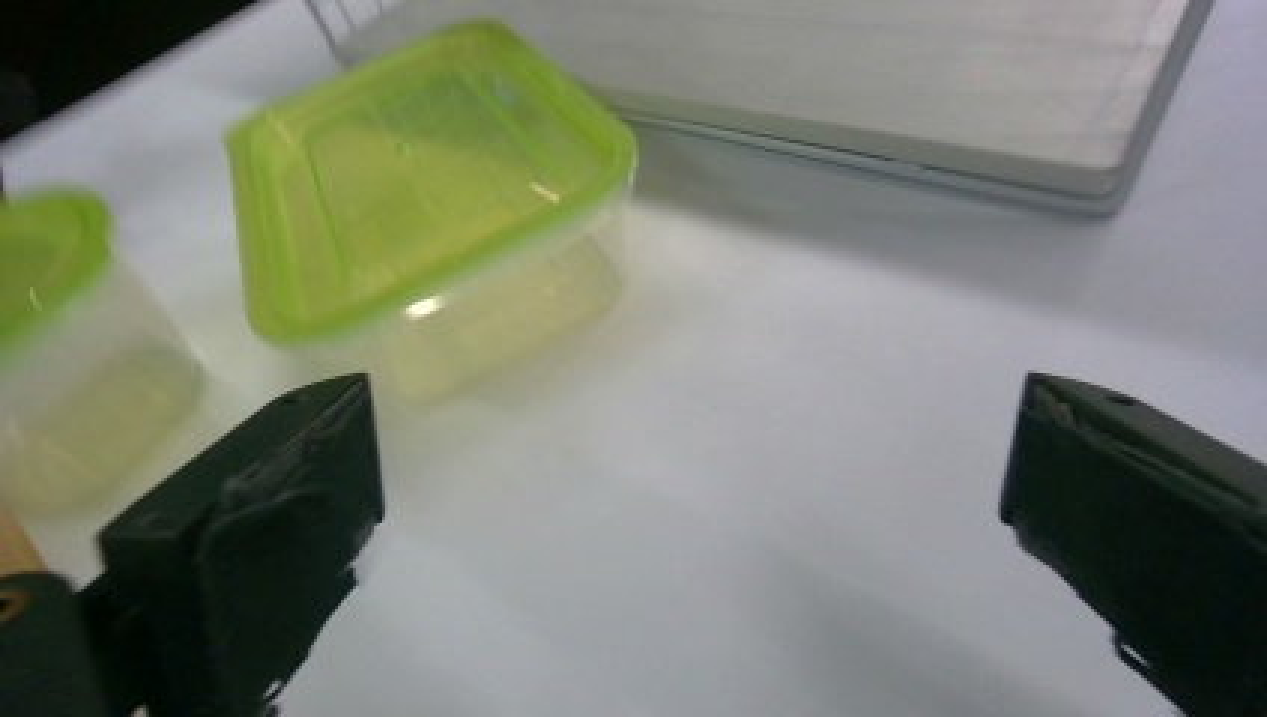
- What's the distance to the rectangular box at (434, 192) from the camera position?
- 26.2 cm.
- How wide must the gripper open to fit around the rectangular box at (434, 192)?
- 11.0 cm.
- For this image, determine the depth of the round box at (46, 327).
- 16.8 cm.
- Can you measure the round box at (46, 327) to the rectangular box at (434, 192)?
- 13.3 cm.
